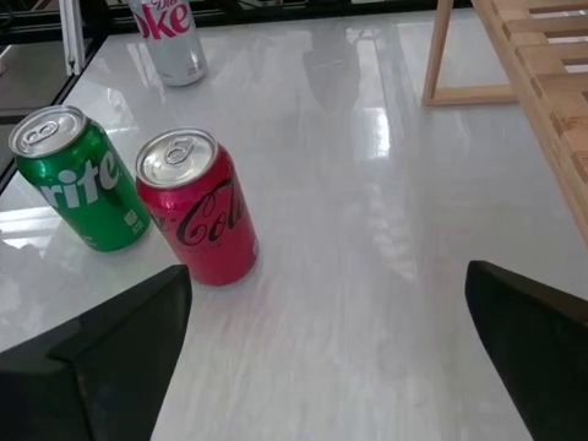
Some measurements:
Prompt: Sideways bump of the green can near x=69, y=163 with the gripper: trailing edge is left or right, camera view?
Response: right

Prompt: Looking at the front of a transparency of this image, is the green can near x=69, y=163 on the left or right of the red Coca-Cola can near x=189, y=189?
Response: left

